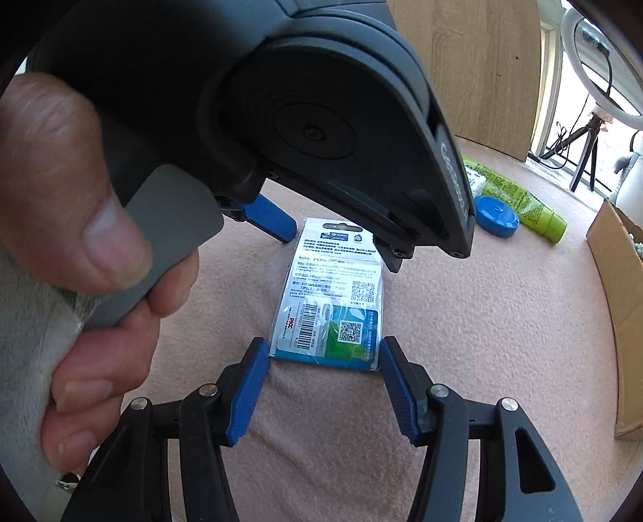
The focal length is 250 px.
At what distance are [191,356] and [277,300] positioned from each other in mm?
63

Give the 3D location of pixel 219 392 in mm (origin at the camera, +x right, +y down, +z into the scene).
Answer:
(-35, 39, 73)

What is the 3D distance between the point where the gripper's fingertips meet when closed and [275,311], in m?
0.03

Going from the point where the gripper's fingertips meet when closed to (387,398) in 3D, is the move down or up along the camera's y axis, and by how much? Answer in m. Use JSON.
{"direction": "down", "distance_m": 0.021}

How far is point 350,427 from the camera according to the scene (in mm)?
99

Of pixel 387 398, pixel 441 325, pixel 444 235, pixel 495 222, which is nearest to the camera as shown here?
pixel 444 235

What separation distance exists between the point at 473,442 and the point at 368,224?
0.380 feet

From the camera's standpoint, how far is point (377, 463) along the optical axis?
0.284 ft

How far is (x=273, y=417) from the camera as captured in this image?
0.10 metres

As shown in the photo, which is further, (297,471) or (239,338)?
(239,338)

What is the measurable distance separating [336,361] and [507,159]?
439mm

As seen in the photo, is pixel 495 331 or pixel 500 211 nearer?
pixel 495 331

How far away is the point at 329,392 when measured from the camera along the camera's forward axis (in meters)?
0.11

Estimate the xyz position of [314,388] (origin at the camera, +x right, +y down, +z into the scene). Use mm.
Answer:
(-4, 53, 112)

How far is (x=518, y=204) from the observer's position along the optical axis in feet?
0.62

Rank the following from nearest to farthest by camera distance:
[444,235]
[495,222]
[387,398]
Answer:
1. [444,235]
2. [387,398]
3. [495,222]

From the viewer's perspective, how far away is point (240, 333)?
133mm

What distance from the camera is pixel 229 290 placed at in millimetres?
153

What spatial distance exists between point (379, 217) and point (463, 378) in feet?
0.31

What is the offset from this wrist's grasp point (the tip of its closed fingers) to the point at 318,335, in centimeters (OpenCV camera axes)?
(-0.3, -0.8, -0.6)

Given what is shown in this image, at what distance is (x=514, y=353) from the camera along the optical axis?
0.366ft

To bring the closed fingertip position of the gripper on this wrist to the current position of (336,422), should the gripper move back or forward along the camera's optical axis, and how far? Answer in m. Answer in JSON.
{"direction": "back", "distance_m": 0.028}

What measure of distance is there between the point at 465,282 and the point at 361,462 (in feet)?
0.41

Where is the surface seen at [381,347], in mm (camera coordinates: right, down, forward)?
(27, 33, 111)

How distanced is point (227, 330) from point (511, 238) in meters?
0.24

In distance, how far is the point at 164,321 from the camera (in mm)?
139

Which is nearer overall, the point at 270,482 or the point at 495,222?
the point at 270,482
